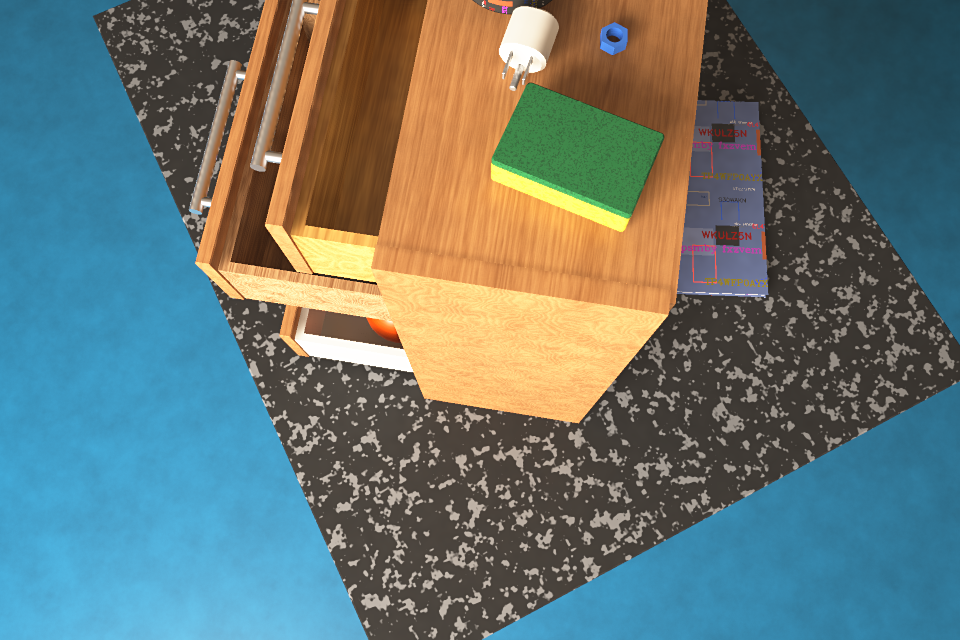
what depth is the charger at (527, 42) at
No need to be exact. approximately 19 inches
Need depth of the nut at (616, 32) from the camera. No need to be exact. approximately 21 inches
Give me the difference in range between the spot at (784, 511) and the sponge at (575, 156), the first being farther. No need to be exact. approximately 44 inches
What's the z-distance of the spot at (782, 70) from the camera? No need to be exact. approximately 72 inches
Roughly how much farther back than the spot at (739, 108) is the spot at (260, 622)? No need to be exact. approximately 21 inches
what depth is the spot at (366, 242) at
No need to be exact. approximately 21 inches
